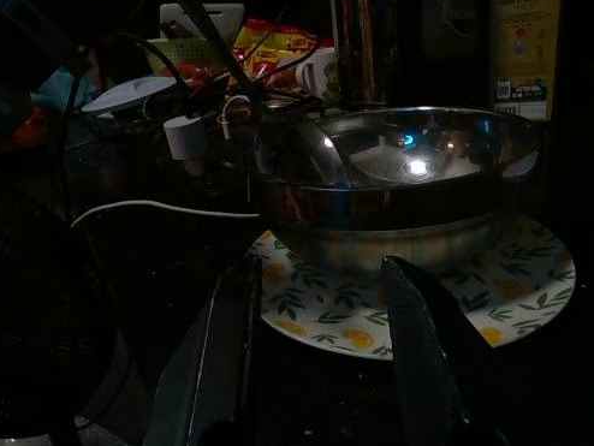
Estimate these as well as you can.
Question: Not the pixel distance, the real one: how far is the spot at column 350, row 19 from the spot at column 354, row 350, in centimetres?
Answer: About 38.8 cm, straight-line.

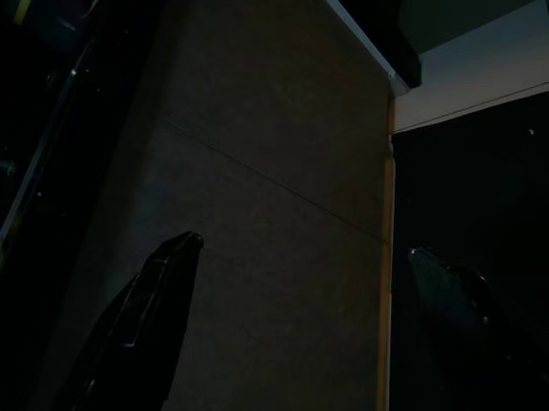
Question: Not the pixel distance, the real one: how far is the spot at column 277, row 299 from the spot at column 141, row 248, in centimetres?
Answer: About 27.2 cm, straight-line.

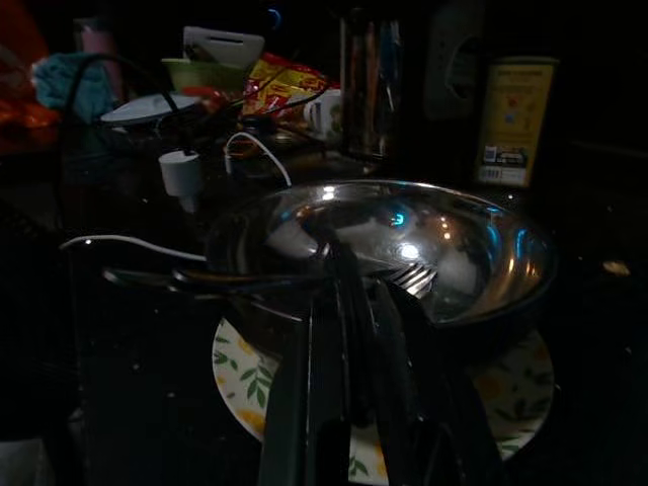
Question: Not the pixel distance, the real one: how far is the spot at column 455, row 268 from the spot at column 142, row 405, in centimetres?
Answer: About 17.3 cm, straight-line.

